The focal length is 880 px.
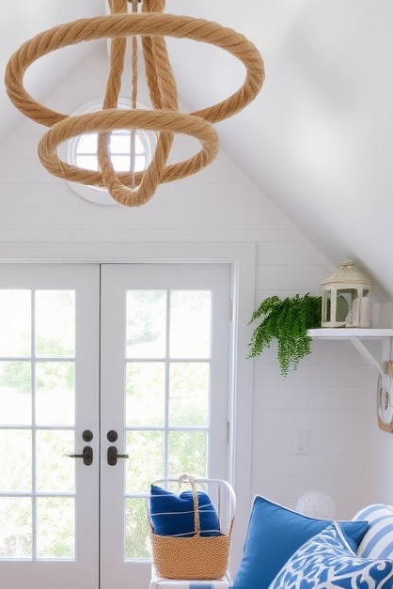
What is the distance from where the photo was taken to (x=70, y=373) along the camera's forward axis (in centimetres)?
438

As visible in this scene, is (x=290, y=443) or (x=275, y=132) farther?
(x=290, y=443)

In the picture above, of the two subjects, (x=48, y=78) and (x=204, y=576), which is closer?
(x=204, y=576)

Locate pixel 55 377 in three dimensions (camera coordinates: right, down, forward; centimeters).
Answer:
(-71, 41, 437)

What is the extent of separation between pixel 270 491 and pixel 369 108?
2.18 meters

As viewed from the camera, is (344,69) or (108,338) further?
(108,338)

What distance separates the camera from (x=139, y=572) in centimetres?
435

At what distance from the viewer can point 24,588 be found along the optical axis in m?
4.30

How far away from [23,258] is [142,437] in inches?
41.6

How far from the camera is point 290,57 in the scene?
2.93 m

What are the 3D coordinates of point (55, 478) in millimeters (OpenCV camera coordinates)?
(-713, 928, 4345)

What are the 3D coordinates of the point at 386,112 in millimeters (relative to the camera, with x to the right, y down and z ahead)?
(518, -488, 2641)

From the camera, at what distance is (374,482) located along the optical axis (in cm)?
414

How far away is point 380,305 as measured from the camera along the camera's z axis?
13.6ft

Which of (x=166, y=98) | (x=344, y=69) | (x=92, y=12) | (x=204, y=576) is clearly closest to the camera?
(x=166, y=98)

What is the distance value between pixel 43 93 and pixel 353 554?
8.69 feet

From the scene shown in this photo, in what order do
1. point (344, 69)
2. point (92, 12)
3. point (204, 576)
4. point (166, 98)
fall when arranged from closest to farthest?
1. point (166, 98)
2. point (344, 69)
3. point (204, 576)
4. point (92, 12)

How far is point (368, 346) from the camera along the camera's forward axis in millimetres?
4251

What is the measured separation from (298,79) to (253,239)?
143cm

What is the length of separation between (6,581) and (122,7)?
338cm

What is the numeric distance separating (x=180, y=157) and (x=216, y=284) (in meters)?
0.64

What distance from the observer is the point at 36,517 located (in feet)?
14.2

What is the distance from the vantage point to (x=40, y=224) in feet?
14.1
